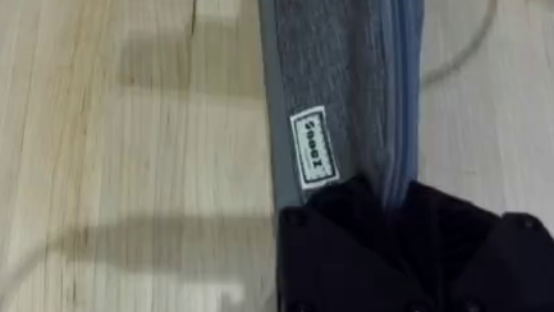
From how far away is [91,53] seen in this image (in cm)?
27.1

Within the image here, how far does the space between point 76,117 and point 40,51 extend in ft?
0.15

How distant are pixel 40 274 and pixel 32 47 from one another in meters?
0.13

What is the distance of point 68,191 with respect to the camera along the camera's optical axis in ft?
0.83

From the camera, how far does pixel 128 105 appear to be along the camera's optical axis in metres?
0.27

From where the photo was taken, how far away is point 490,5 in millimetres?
297

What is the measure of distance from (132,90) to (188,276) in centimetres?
11.1

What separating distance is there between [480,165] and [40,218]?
0.25 meters

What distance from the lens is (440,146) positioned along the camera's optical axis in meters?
0.27

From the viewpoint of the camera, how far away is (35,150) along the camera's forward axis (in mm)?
256

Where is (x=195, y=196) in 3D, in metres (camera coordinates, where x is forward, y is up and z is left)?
(0.256, -0.022, 0.045)

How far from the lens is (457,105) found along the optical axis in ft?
0.92

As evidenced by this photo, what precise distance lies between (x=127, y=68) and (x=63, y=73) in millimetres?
36

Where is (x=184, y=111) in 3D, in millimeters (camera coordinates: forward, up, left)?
(267, 25, 53)

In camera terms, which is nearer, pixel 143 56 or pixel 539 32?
pixel 143 56

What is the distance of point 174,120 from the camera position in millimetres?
265

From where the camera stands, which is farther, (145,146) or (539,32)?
(539,32)

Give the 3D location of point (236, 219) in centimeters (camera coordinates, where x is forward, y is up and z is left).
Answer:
(25.5, -3.5, 2.2)

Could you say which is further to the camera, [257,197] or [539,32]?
[539,32]

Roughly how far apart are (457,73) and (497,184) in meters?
0.07

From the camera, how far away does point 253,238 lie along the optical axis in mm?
253
